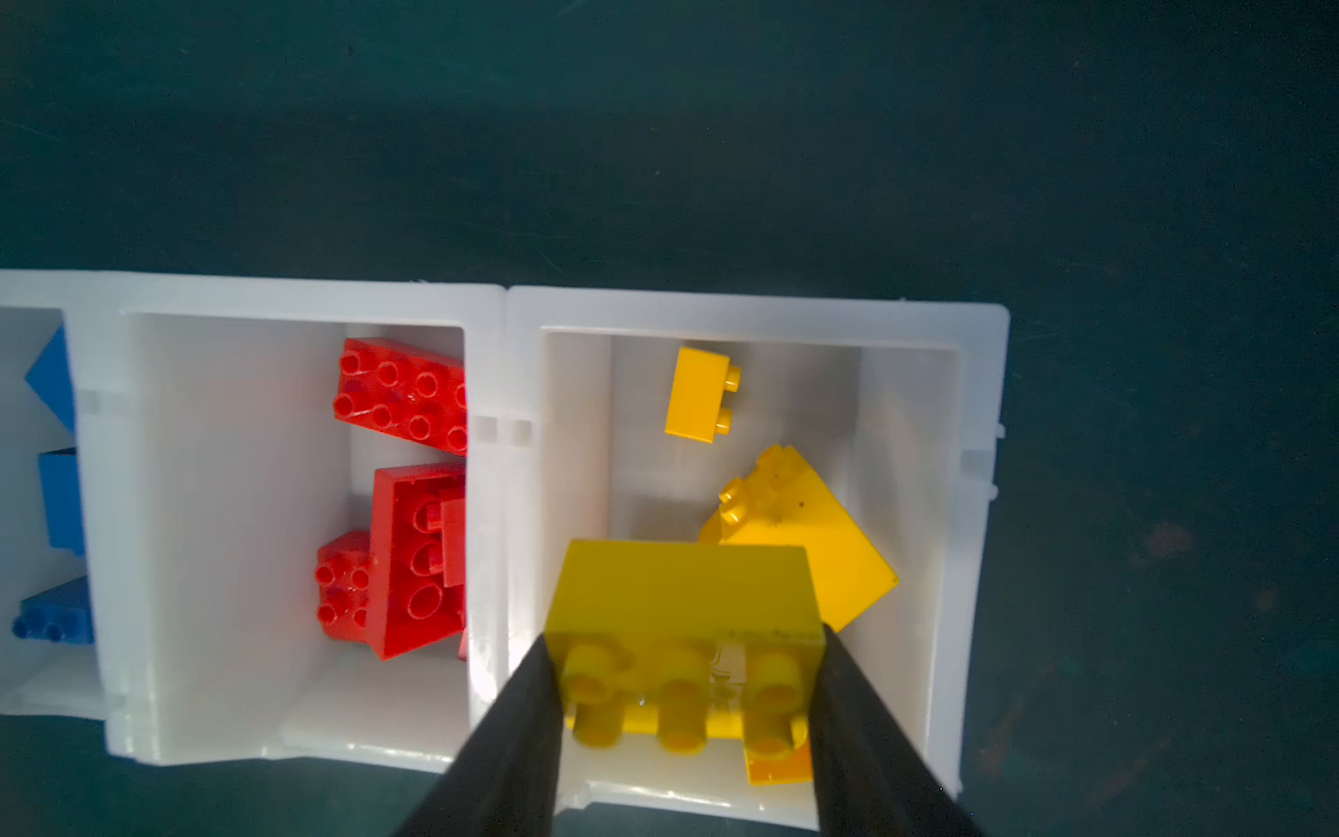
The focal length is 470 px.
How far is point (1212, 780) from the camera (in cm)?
18.9
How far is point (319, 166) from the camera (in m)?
0.203
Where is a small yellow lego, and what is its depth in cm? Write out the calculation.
Location: (704, 373)
Endpoints: (694, 439), (712, 353)
Span in pixels = √((712 - 694)² + (439 - 353)²) = 88 px
True span ≈ 3.0 cm
Depth = focal length × true span / span in pixels = 470 × 3.0 / 88 = 16.0 cm
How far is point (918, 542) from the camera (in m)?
0.132
